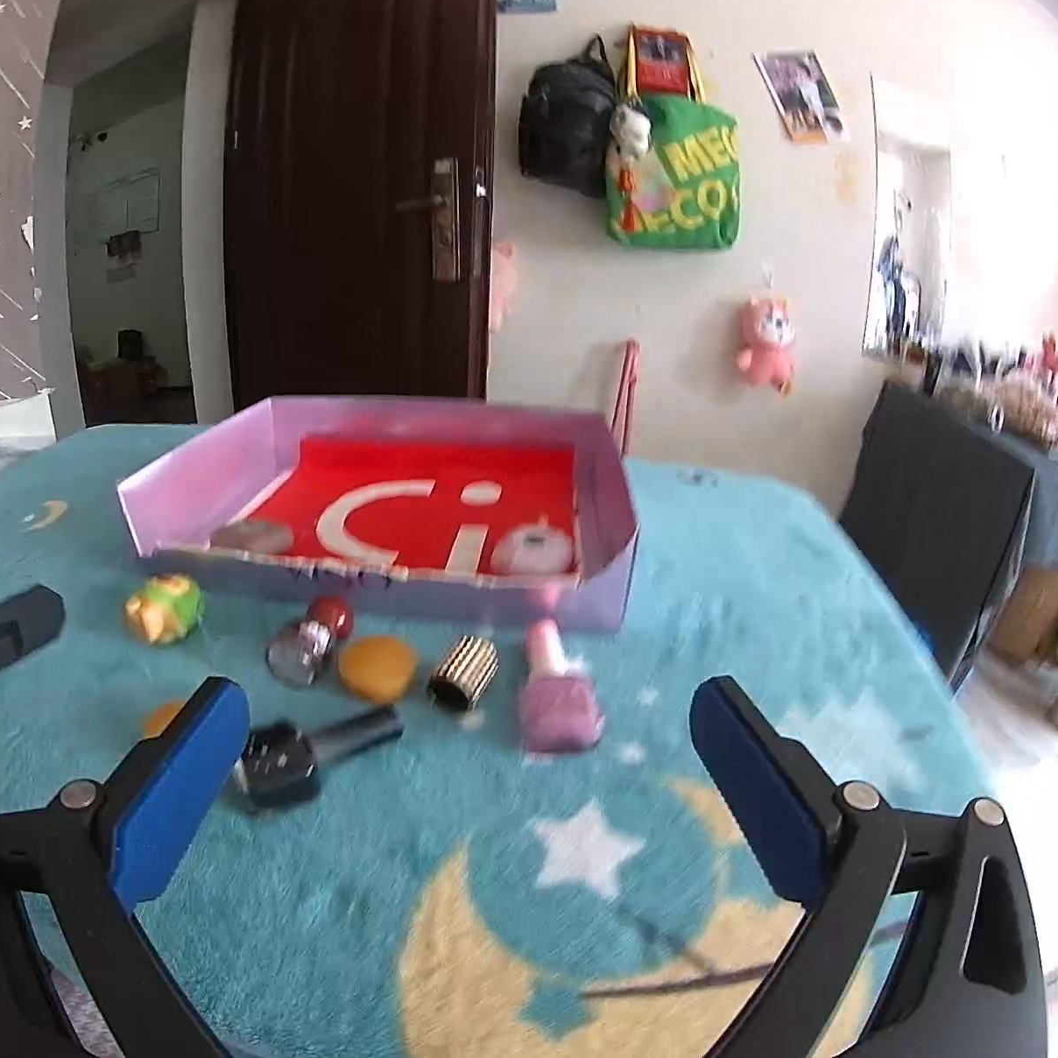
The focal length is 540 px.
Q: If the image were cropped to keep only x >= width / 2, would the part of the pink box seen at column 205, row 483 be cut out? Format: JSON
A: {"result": "yes"}
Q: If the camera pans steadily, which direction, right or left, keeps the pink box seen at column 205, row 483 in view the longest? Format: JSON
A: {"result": "left"}
